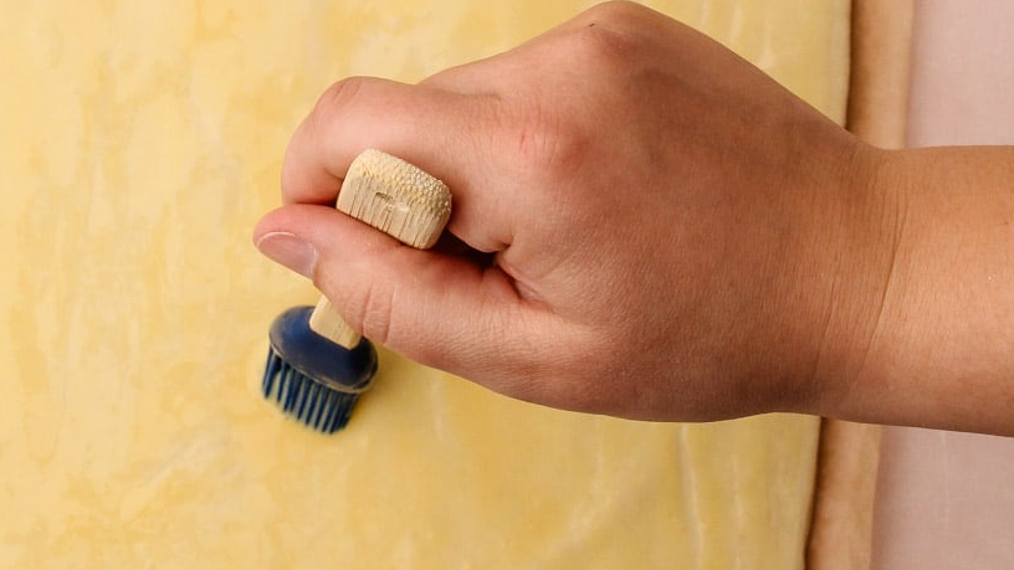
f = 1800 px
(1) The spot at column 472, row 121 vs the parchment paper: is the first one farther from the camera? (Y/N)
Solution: N
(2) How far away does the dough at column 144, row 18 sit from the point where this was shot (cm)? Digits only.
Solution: 46.1
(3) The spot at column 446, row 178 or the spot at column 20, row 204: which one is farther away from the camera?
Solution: spot at column 20, row 204
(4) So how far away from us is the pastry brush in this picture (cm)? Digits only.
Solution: 42.8
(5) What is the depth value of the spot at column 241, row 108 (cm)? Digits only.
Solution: 45.9
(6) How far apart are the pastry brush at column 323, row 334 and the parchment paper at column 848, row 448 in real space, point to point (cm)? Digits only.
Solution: 14.9
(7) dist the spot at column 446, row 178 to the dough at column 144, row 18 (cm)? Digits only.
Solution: 14.6
